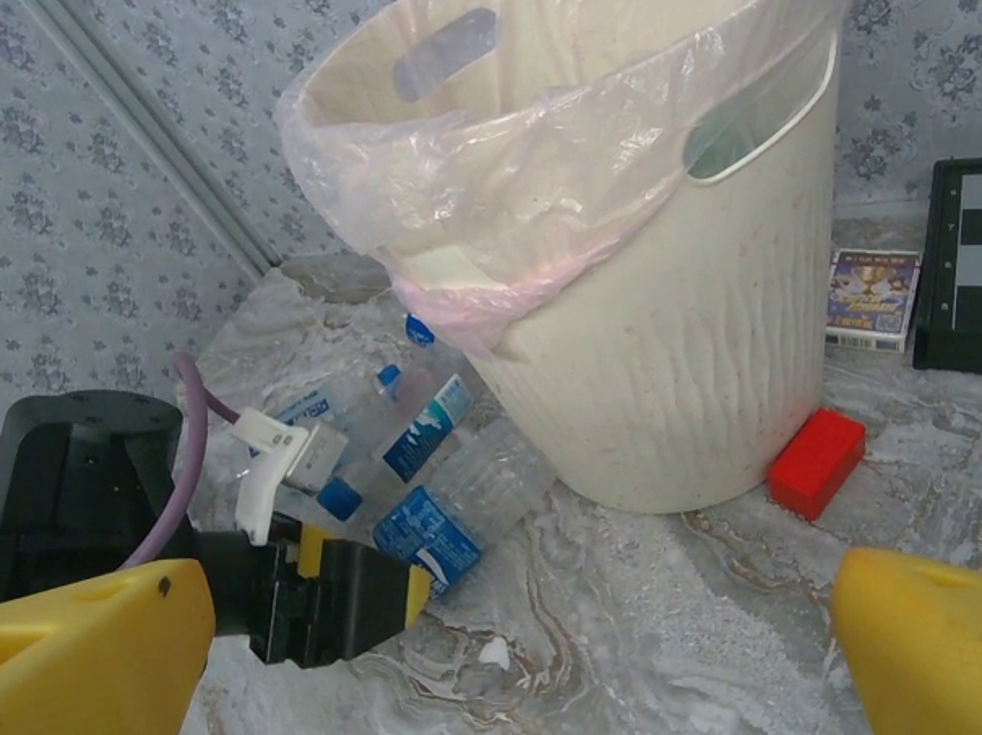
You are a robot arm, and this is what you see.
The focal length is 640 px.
If a scanner moves across this frame left to right, which of the red block at (x=825, y=451) or the labelled bottle at (x=497, y=479) gets scanned earlier?
the labelled bottle
Once the image is turned upside down by a half-turn rotation, is the red block at (x=825, y=451) on the right or left of the labelled bottle at (x=497, y=479)?
left
